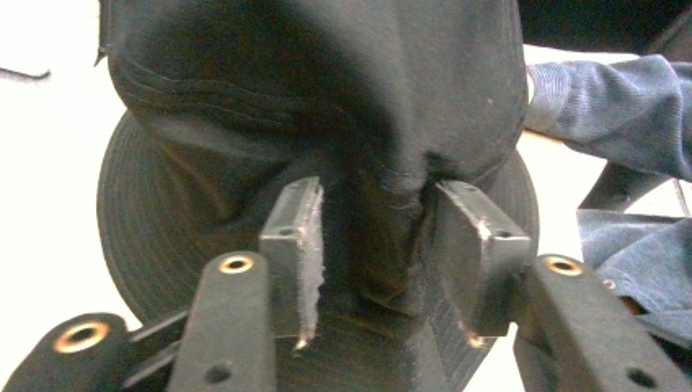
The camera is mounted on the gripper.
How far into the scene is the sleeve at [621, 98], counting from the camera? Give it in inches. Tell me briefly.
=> Roughly 15.6 in from the viewpoint.
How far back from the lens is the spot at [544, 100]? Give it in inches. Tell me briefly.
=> About 15.8 in.
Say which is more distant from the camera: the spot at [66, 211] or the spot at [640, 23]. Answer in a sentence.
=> The spot at [640, 23] lies farther out.
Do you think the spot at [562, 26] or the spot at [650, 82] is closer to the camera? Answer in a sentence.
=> The spot at [650, 82] sits closer.
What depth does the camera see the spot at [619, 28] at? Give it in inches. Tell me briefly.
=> Roughly 50.2 in from the viewpoint.
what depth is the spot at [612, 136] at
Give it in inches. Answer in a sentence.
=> It's 16.6 in away.
